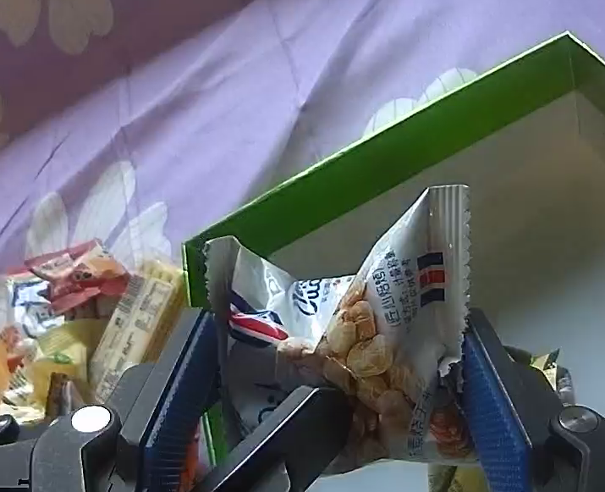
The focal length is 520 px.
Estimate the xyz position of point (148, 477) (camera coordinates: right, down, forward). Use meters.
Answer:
(-0.025, 0.038, 0.077)

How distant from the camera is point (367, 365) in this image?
0.343 ft

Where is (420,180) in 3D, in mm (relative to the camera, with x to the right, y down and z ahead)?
(55, -30, 240)

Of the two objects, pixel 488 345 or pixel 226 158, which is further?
pixel 226 158

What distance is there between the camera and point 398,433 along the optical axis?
105 millimetres

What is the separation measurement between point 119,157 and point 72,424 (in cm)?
37.7

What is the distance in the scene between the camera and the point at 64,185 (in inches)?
16.88

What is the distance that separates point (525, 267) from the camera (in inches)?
8.97

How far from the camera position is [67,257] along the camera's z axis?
1.179 feet

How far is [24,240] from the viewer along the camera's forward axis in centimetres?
42.6

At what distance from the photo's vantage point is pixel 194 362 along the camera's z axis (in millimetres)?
106

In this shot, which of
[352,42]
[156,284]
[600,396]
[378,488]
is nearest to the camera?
[600,396]

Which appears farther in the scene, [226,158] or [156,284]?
[226,158]

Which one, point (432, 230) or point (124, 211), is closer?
point (432, 230)

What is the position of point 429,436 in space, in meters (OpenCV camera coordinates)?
(0.027, 0.042, 0.106)

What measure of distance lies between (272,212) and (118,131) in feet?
0.853

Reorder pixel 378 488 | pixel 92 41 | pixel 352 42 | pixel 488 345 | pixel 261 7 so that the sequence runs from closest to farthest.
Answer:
pixel 488 345 < pixel 378 488 < pixel 352 42 < pixel 261 7 < pixel 92 41

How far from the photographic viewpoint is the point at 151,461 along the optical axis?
0.260 ft

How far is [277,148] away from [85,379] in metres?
0.189

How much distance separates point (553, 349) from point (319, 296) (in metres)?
0.136

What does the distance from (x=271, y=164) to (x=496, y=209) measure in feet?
0.473

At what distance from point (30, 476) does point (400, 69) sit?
0.321 m

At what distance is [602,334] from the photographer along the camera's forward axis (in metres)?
0.195
